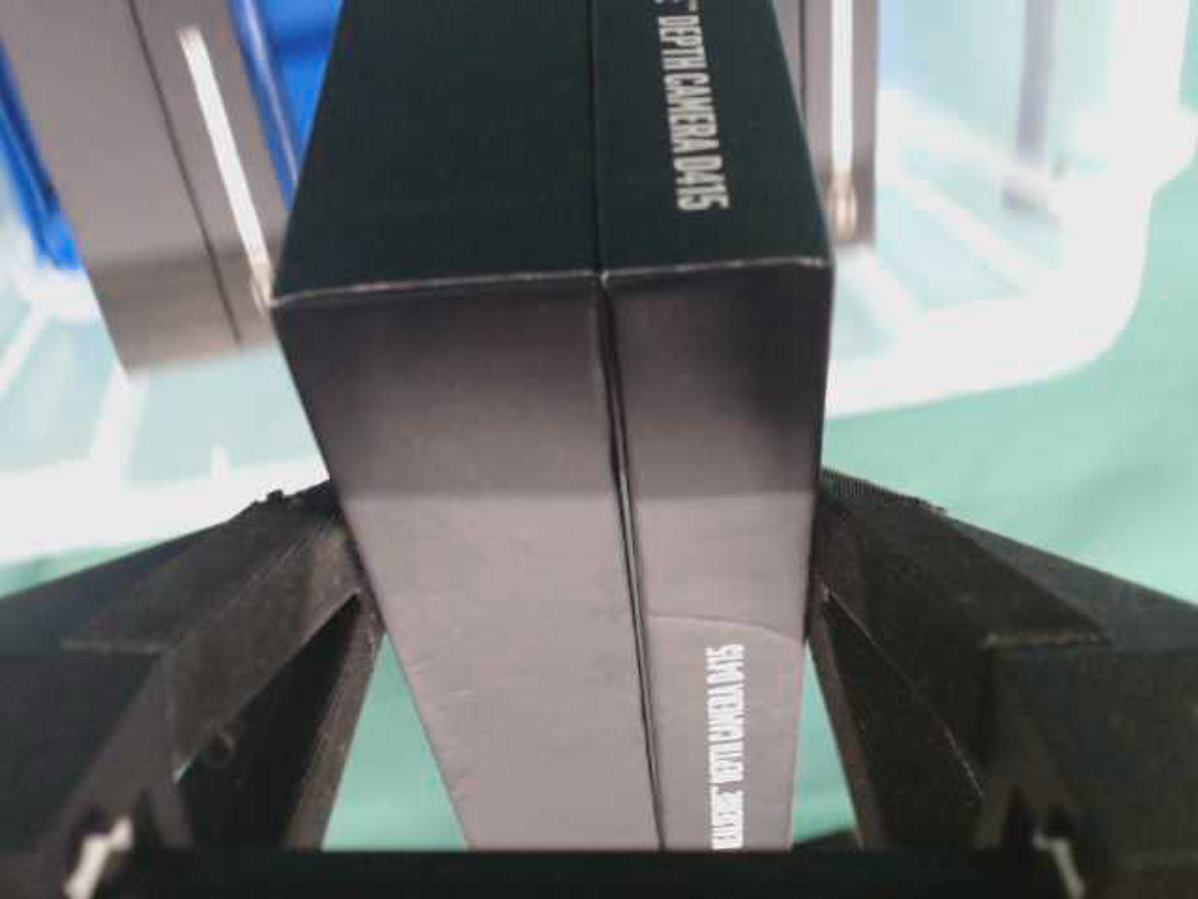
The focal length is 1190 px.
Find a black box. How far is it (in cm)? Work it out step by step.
Location: (551, 313)
Endpoints: (315, 424), (818, 424)
Apparent size = 818 - 315 = 503 px
Real size ≈ 5.1 cm
Depth = focal length × real size / apparent size = 1190 × 5.1 / 503 = 12.1 cm
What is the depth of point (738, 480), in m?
0.127
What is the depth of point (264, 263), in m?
0.312
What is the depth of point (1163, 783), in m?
0.085
